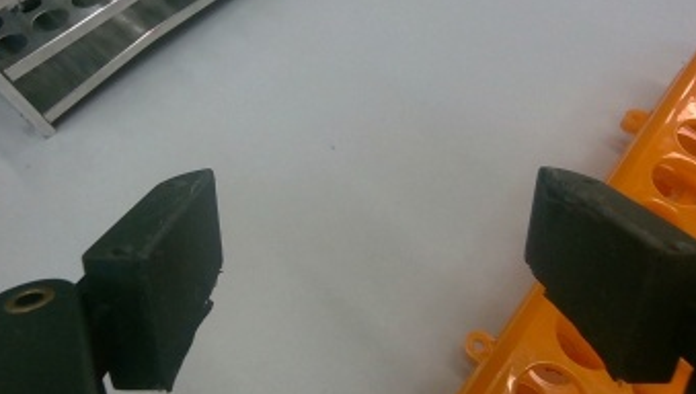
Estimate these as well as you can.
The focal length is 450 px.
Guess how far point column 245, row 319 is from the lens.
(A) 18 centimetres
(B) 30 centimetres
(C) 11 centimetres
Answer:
A
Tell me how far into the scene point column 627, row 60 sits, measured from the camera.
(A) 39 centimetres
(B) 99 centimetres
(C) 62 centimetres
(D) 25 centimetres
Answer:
D
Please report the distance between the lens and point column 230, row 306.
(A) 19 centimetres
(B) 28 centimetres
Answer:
A
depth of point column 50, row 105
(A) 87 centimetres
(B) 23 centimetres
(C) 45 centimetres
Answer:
B
